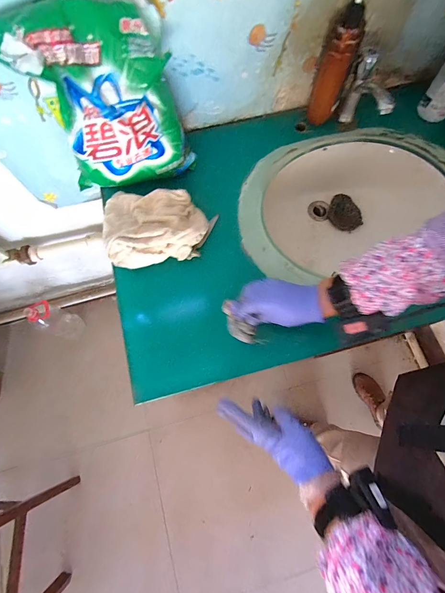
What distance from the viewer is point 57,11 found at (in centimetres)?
37.0

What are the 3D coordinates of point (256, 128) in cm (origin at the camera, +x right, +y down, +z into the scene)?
(7.6, -37.4, 63.6)

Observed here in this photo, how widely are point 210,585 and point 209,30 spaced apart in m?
1.628

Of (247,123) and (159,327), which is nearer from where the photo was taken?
(159,327)

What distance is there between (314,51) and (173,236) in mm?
445

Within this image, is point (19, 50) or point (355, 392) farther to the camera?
point (355, 392)

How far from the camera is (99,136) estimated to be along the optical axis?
0.470 m

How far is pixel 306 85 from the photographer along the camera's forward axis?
59.1cm

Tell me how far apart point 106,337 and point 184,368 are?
110.6cm

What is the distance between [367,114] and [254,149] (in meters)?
0.304

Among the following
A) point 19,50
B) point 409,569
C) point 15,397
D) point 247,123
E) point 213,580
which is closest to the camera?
point 409,569

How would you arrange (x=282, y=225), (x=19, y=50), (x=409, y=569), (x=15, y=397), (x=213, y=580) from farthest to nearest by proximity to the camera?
1. (x=15, y=397)
2. (x=213, y=580)
3. (x=282, y=225)
4. (x=19, y=50)
5. (x=409, y=569)

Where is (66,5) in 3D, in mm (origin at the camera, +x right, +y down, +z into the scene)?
(-198, -370, 368)

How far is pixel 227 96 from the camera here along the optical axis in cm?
57.8

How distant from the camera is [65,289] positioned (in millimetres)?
1157

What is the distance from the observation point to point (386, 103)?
49.0 cm

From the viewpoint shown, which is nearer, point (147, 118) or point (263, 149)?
point (147, 118)

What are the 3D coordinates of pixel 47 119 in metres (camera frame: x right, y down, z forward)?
(-0.320, -0.323, 0.529)

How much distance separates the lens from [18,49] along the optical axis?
383mm

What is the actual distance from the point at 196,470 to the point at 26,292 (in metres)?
0.940

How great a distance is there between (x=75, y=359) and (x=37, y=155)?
3.410 ft

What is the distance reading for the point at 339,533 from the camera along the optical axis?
30.1 centimetres

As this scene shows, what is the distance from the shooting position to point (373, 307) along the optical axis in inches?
14.57
